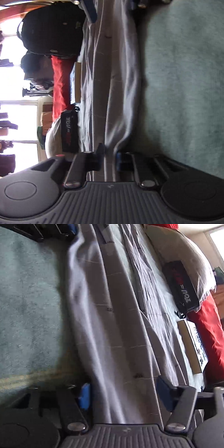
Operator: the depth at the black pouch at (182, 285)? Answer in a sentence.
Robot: The black pouch at (182, 285) has a depth from the camera of 579 mm.
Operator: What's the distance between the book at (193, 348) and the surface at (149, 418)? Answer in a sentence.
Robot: The 3D distance between the book at (193, 348) and the surface at (149, 418) comes to 375 mm.
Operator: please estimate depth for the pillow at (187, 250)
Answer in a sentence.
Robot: The camera is separated from the pillow at (187, 250) by 625 mm.
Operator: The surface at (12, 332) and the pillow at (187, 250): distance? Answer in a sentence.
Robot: distance from the surface at (12, 332) to the pillow at (187, 250) is roughly 757 mm
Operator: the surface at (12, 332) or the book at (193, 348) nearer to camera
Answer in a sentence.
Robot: Of the surface at (12, 332) and the book at (193, 348), the lower depth value goes to the surface at (12, 332).
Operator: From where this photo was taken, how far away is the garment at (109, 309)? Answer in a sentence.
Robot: The garment at (109, 309) lies at roughly 188 mm from the camera.
